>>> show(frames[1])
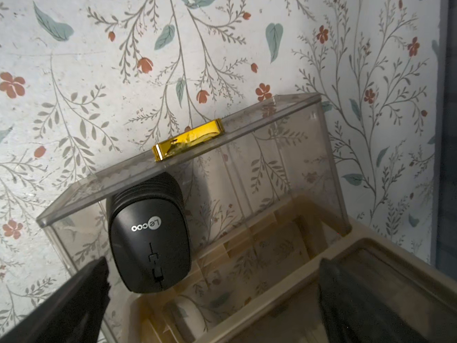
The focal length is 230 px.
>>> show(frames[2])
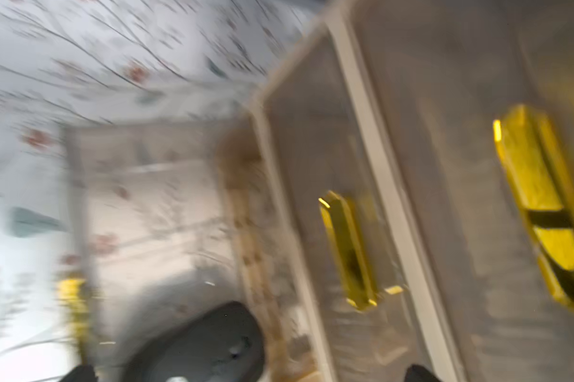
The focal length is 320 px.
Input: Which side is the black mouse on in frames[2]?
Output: left
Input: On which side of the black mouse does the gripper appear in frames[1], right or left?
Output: right
